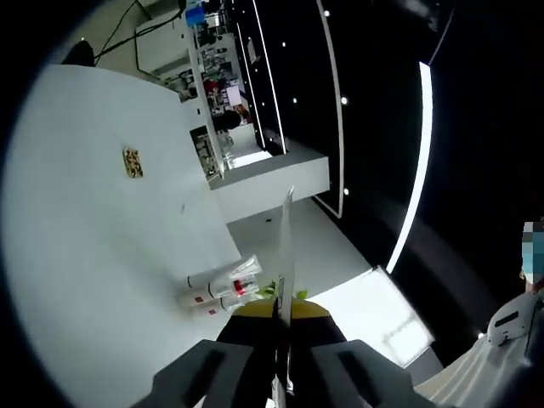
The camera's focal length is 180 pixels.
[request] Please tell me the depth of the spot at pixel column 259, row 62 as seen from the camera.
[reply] 406.3 centimeters.
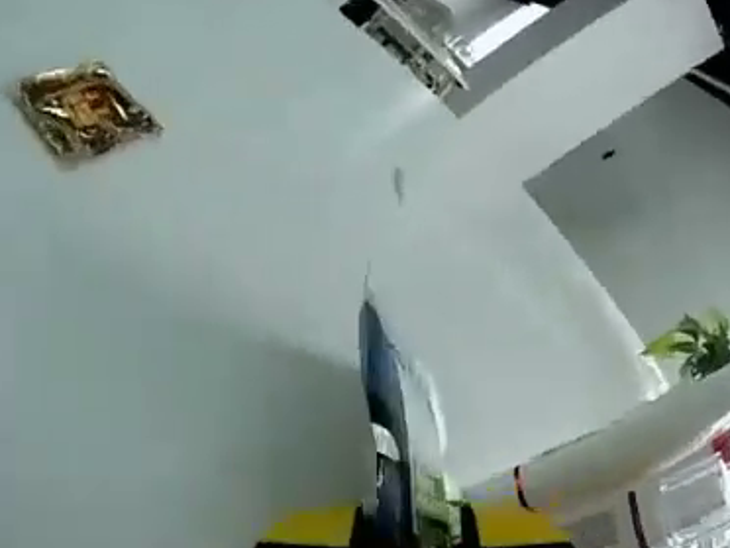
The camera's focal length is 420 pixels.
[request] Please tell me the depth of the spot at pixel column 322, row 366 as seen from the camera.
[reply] 17.2 centimeters.
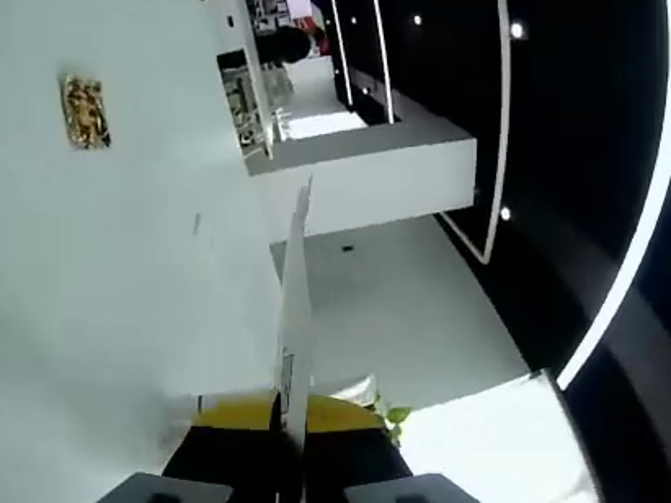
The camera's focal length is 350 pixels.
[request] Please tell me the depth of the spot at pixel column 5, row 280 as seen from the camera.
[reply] 11.1 centimeters.
